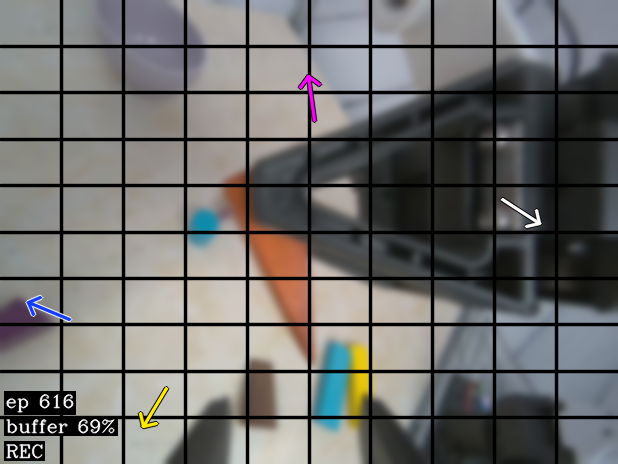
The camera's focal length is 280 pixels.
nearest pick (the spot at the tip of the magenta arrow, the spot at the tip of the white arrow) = The spot at the tip of the white arrow.
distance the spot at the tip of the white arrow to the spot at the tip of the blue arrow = 308 mm.
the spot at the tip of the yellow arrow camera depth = 210 mm.
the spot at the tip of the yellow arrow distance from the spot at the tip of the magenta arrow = 612 mm.
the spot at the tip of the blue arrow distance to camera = 197 mm.
